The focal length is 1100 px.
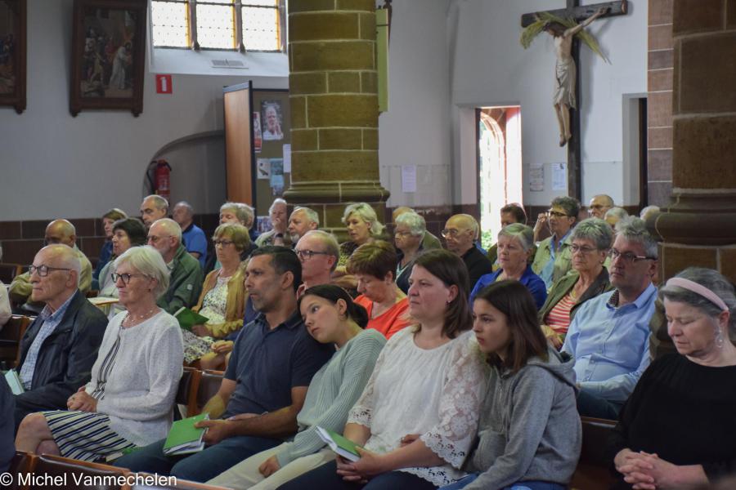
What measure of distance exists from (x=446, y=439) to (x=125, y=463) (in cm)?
147

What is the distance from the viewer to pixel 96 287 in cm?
932

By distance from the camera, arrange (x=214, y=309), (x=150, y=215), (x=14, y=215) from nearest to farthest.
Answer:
(x=214, y=309) < (x=150, y=215) < (x=14, y=215)

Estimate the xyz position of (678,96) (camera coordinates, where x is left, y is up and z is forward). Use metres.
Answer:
(-1.19, 0.57, 4.20)

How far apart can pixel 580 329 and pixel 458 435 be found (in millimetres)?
1370

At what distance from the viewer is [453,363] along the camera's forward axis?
12.8ft

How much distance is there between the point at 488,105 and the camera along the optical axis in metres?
15.8

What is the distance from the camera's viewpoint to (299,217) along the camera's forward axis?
8578 millimetres

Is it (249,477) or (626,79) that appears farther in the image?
(626,79)

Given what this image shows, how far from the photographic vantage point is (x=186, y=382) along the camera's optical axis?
4945 millimetres

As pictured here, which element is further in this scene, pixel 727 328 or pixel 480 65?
pixel 480 65

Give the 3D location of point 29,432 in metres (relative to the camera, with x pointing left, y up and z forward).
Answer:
(1.46, -0.81, 4.72)

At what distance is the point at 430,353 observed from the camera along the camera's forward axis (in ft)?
13.2

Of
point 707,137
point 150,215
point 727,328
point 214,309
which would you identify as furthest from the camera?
point 150,215

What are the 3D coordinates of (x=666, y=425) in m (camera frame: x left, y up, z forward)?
(-0.95, -0.58, 3.51)

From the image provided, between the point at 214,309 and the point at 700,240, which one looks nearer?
the point at 700,240

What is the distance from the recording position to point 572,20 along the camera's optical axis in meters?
14.1

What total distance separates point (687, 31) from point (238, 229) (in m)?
3.62

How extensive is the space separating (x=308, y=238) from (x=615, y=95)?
873 centimetres

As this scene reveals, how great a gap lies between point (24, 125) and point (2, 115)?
0.89 feet

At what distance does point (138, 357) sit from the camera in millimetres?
4836

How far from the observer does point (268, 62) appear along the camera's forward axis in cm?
1502

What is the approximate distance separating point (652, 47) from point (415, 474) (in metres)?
10.4
